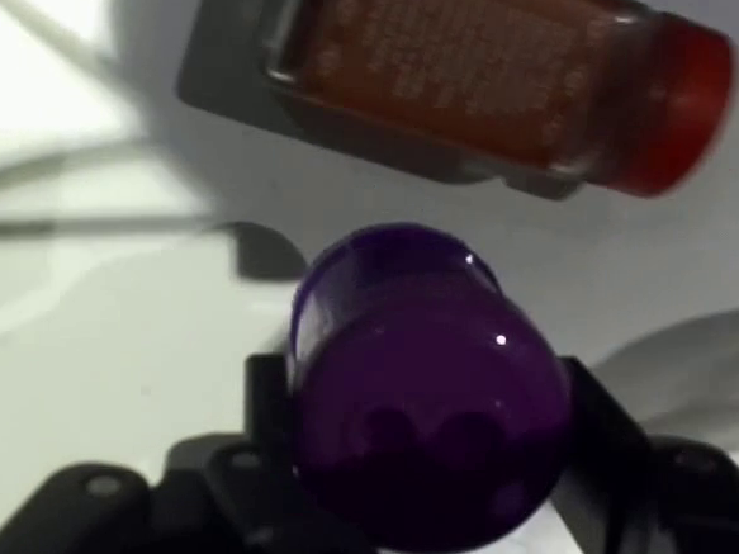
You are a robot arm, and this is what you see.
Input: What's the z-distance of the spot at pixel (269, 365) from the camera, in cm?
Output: 15.6 centimetres.
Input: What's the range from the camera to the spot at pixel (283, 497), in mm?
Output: 115 millimetres.
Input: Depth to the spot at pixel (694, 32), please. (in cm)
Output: 22.5 centimetres.
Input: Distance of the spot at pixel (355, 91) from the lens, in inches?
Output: 8.2 inches.
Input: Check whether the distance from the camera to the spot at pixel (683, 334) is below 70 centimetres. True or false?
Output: True.
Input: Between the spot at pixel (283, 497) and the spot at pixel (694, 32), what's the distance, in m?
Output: 0.162 metres.
